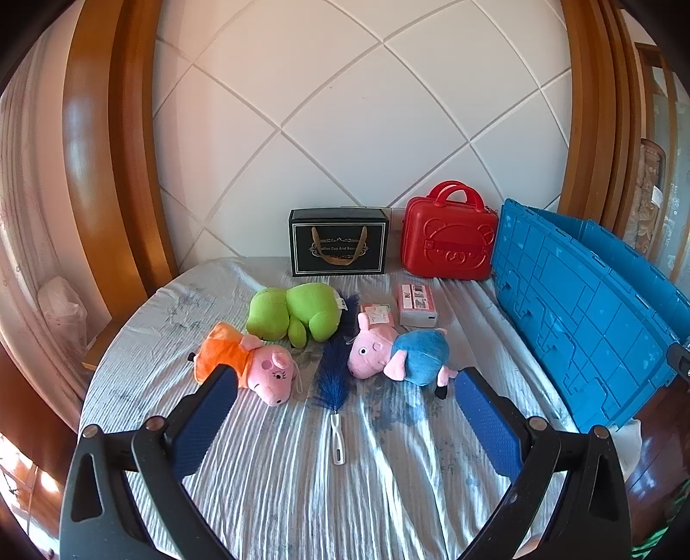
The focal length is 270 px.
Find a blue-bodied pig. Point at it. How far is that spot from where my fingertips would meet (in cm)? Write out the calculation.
Where the fingertips would meet: pixel (343, 361), depth ≈ 13.1 cm
Blue-bodied pig: pixel (401, 353), depth ≈ 45.9 cm
Ahead = object depth − fingertip depth = 45.9 − 13.1 = 32.8 cm
Right of the fingertips ≈ 10.3 cm
Down from the fingertips ≈ 7.6 cm
Total distance = √(ahead² + right² + down²) = √(32.8² + 10.3² + 7.6²) = 35.2 cm
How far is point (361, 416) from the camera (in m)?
0.421
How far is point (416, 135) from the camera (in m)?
0.693
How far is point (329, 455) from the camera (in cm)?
35.7
